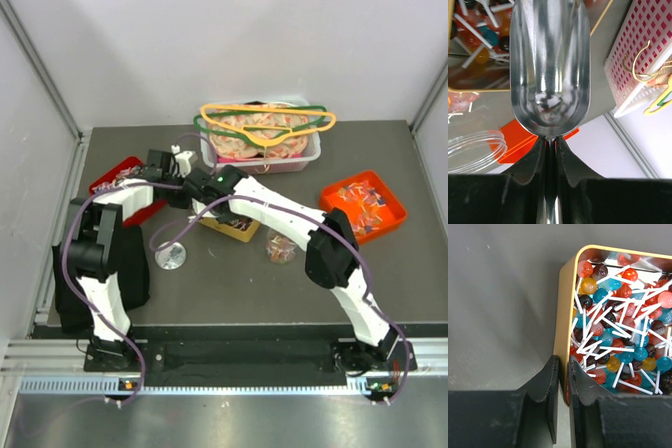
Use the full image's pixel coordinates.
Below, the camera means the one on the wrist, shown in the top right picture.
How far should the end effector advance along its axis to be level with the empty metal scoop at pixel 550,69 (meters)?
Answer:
0.016m
